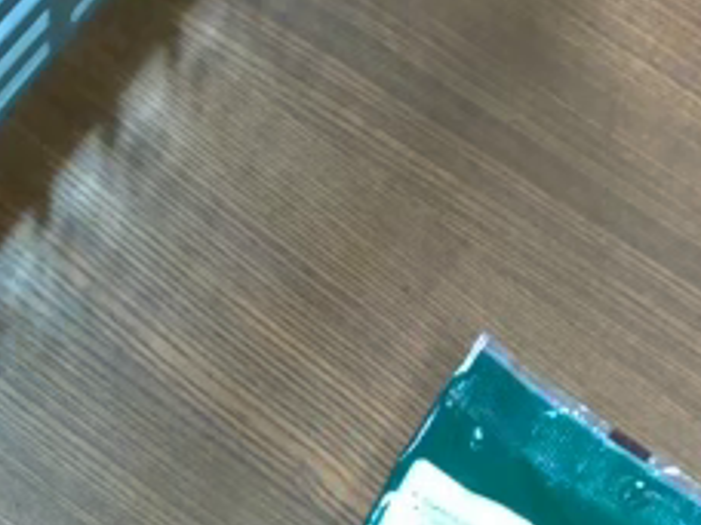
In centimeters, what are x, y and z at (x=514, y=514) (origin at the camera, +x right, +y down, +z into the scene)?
(5.1, 7.8, 32.0)

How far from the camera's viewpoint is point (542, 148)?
366mm

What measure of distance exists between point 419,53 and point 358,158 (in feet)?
0.159

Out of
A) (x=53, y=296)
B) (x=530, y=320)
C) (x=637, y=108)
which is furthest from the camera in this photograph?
(x=637, y=108)

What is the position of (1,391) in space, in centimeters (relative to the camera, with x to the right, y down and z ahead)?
(-11.0, 4.0, 31.4)

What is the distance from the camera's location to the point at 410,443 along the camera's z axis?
33.2 cm

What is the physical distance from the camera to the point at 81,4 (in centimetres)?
29.1

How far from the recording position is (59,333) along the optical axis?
1.054 feet

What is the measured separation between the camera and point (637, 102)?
377mm

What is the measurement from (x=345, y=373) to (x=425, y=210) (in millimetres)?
64

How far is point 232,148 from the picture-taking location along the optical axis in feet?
1.134

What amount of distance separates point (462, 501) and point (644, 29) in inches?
7.67

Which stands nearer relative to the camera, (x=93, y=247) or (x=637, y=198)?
(x=93, y=247)

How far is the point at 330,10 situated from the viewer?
0.365 metres

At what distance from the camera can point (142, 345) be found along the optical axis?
12.78 inches

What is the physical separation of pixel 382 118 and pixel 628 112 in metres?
0.095

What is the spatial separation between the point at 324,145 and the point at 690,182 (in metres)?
0.137

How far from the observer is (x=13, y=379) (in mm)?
316

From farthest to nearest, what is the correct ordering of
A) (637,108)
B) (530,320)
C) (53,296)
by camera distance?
(637,108) > (530,320) > (53,296)

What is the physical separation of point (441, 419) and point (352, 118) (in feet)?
0.360

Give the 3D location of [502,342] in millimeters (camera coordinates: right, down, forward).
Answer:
(51, 27, 345)

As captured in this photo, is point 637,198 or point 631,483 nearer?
point 631,483
